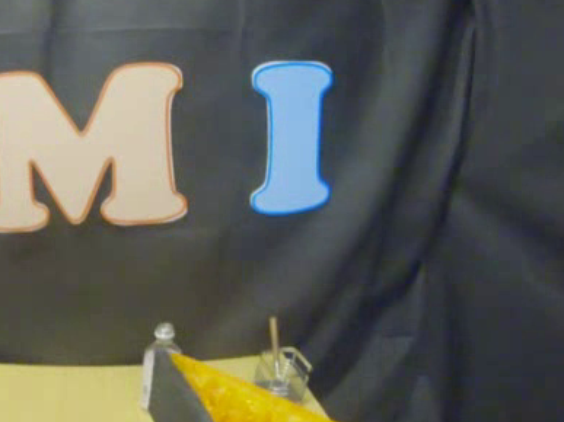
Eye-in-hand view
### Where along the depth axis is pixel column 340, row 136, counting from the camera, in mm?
About 950 millimeters

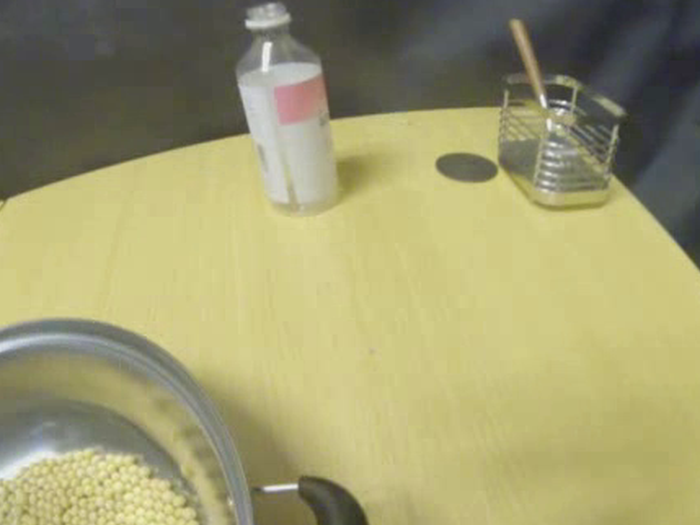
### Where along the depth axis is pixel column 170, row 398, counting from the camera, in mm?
About 207 millimeters

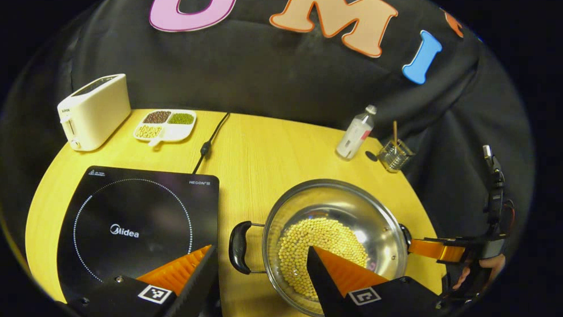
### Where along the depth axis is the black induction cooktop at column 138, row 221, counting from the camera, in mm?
About 166 millimeters

